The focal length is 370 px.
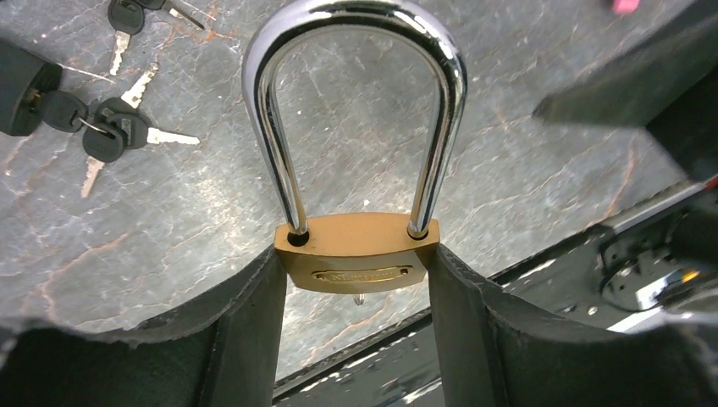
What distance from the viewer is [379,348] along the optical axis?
36.2 cm

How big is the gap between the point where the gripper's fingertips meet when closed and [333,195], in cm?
17.8

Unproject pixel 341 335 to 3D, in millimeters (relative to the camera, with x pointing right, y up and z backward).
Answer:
(-22, -125, -351)

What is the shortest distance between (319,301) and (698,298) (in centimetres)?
44.4

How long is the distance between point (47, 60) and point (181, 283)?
0.187 m

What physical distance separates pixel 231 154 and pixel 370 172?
0.118 metres

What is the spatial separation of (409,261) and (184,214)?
237 mm

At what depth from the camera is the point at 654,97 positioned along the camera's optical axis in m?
0.166

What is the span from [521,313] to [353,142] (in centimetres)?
25.6

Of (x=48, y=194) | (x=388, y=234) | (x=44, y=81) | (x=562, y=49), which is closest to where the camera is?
(x=388, y=234)

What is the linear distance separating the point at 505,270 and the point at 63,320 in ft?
1.312

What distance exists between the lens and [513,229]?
0.369 meters

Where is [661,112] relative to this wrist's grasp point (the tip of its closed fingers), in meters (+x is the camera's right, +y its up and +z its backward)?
(0.151, 0.065, -0.033)

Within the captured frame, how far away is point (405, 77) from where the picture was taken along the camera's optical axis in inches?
12.48

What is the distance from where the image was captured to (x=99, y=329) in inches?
11.95

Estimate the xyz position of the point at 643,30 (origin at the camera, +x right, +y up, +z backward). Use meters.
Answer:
(0.274, 0.172, -0.357)

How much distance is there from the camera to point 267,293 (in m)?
0.106

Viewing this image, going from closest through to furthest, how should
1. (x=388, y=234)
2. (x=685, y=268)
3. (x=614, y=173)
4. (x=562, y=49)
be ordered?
(x=388, y=234)
(x=562, y=49)
(x=614, y=173)
(x=685, y=268)

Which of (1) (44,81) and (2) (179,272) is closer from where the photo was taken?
(1) (44,81)

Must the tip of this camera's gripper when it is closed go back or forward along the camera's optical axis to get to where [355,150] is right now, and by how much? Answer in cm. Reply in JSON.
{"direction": "forward", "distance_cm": 17.1}

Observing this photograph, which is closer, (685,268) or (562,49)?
(562,49)

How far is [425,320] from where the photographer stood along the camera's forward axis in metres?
0.368

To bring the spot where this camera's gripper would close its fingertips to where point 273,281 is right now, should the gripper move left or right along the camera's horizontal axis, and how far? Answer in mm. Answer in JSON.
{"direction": "left", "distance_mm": 26}

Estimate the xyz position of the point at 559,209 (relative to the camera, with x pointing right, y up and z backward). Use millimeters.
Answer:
(200, -5, -376)

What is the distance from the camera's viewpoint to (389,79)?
12.39 inches

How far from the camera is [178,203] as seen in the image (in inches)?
11.73

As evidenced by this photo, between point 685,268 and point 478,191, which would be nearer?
point 478,191
